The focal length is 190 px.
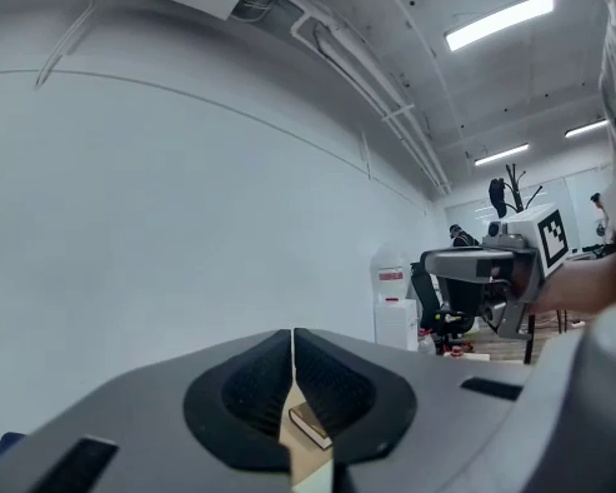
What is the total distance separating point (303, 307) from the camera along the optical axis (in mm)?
1049

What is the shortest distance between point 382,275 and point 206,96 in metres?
1.788

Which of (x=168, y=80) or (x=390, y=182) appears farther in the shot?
(x=390, y=182)

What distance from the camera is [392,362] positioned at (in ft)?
0.233

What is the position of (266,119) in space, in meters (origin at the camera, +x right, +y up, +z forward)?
(-0.254, 0.825, 1.049)

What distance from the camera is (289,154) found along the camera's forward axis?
1146mm

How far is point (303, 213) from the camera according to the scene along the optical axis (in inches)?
45.43

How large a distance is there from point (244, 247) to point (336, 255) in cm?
69.3

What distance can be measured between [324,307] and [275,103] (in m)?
1.447

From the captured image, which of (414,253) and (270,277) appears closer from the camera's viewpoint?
(270,277)

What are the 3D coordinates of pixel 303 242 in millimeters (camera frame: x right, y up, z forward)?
(-29, 25, 1119)

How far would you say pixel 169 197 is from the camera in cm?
63.3

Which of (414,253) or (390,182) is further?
(414,253)

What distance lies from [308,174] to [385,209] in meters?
1.211

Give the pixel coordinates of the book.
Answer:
(309,424)

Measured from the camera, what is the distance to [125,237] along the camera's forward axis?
1.663 feet

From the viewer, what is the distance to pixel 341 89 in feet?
6.500

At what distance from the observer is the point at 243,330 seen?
788mm
